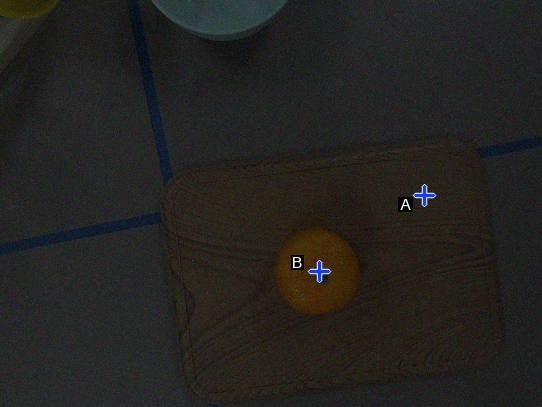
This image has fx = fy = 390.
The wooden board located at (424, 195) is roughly 21cm across.
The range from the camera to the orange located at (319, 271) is 31cm.
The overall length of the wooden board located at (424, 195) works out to 30cm.
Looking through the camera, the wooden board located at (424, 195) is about 36cm away.
